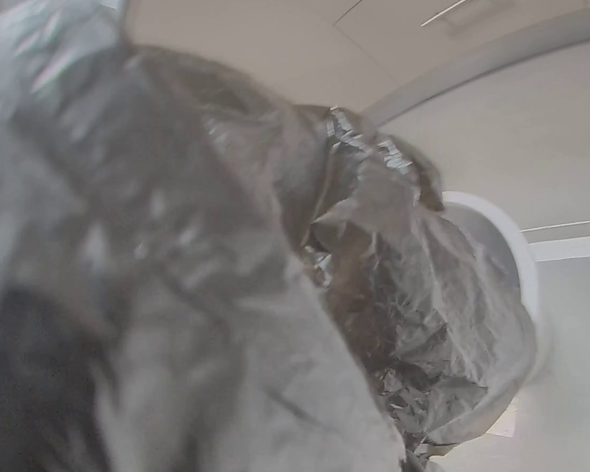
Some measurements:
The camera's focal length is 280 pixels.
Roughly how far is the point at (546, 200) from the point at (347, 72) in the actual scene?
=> Around 0.540 m.
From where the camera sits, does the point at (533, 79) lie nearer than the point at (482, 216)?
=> No.
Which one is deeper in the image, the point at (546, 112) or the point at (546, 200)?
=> The point at (546, 112).
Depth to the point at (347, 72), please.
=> Around 0.652 m.
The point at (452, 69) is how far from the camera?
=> Around 0.571 m.
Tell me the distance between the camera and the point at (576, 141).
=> Around 0.309 m.
